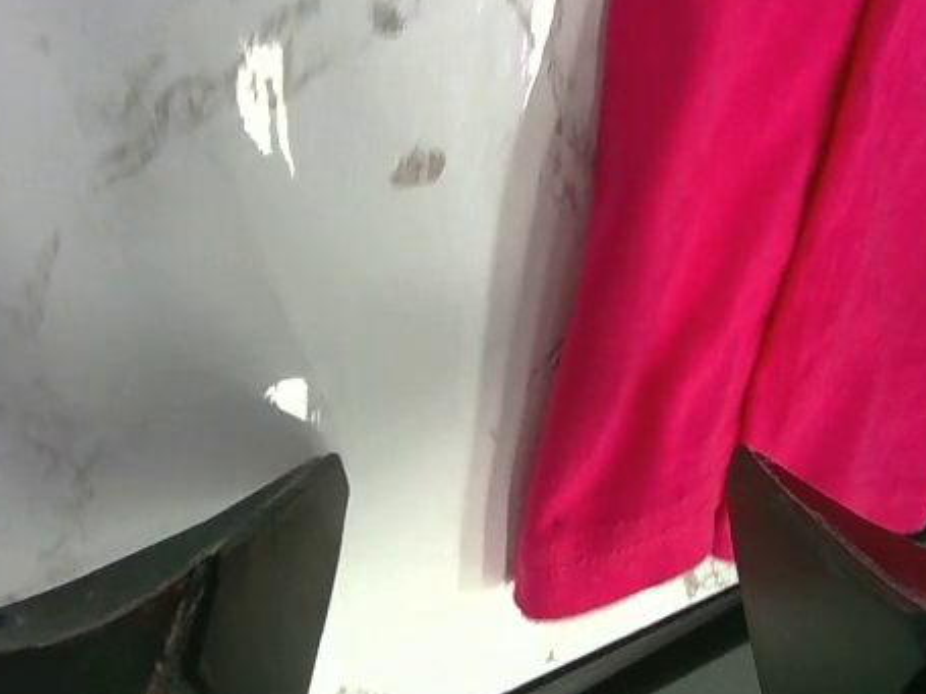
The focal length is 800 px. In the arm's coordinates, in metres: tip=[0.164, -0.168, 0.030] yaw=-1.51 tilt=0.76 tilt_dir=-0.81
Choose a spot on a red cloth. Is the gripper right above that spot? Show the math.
Red cloth: at (851, 62)
Going straight down, the gripper lands at: (462, 418)
Offset right in the picture ≈ 0.102 m
Offset up in the picture ≈ 0.067 m
Picture right, in the arm's axes = (cos(yaw), sin(yaw)) = (cos(-1.51), sin(-1.51)) = (0.061, -0.998)
Picture up, in the arm's axes = (-sin(yaw), cos(yaw)) = (0.998, 0.061)
Move = offset right × picture right + offset up × picture up = 0.102 × (0.061, -0.998) + 0.067 × (0.998, 0.061) = (0.073, -0.098) m
New position = tip + move = (0.164, -0.168) + (0.073, -0.098) = (0.237, -0.266) m
Length of the move = √(0.073² + (-0.098)²) = 0.122 m
Lined up (within 0.02 m)? 0.122 ≥ 0.02, so no
